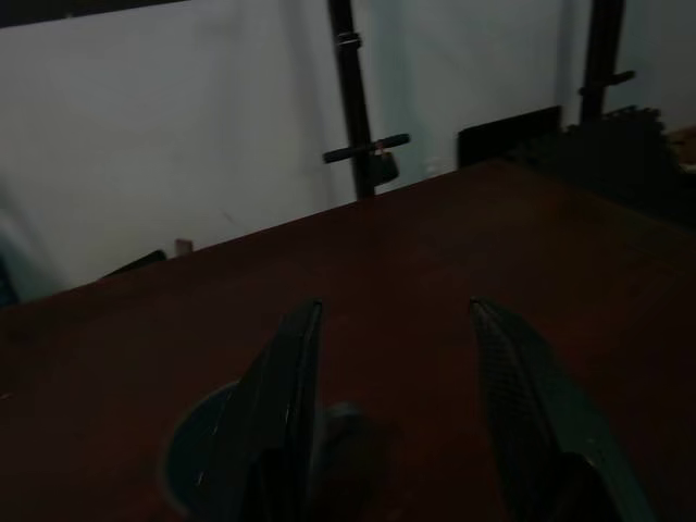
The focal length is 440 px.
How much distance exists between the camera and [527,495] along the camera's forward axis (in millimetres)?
76

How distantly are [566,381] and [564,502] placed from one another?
0.062ft

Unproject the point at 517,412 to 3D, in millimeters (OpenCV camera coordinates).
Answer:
(31, 29, 82)

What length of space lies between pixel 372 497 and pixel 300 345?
228 mm

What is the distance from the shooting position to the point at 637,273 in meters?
0.430

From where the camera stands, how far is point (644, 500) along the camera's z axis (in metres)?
0.061

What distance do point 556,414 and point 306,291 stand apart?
42.6 cm

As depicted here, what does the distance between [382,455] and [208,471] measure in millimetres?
253

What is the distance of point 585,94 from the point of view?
1413mm

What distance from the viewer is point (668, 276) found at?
42.1 centimetres

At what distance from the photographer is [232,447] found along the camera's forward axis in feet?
0.223

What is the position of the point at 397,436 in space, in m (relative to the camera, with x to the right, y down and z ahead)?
(0.034, 0.124, 0.302)

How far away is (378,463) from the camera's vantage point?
0.289 meters

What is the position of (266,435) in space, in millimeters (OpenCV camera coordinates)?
(-12, 28, 69)

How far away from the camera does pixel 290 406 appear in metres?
0.075

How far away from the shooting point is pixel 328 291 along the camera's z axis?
19.02 inches
